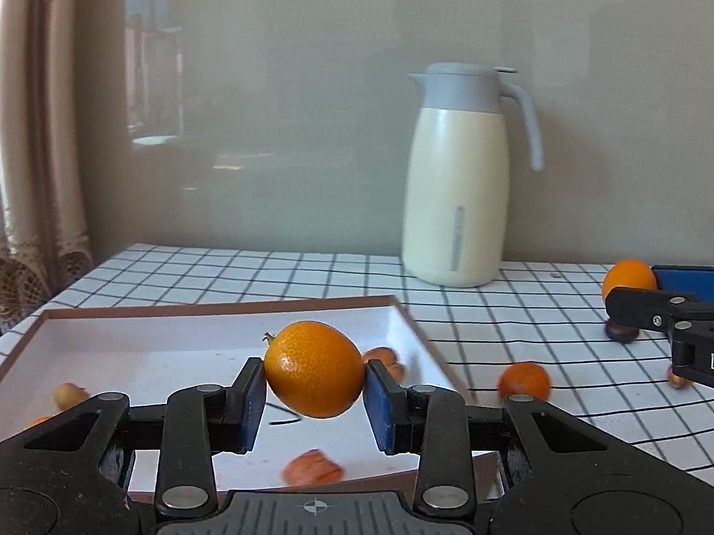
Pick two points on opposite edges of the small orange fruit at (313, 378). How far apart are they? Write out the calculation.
Physical size ~ 3.1 cm
Opposite edges: (311, 417), (316, 322)
Apparent size = sqrt((316 - 311)**2 + (417 - 322)**2) = 95 px
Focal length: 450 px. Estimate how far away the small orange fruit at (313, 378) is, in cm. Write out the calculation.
Depth = focal length * physical size / apparent size = 450 * 3.1 / 95 = 14.7 cm
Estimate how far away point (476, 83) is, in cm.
46.2
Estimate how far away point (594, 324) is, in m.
0.43
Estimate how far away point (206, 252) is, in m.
0.66
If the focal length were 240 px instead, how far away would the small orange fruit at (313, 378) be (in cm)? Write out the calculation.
Depth = focal length * physical size / apparent size = 240 * 3.1 / 95 = 7.8 cm
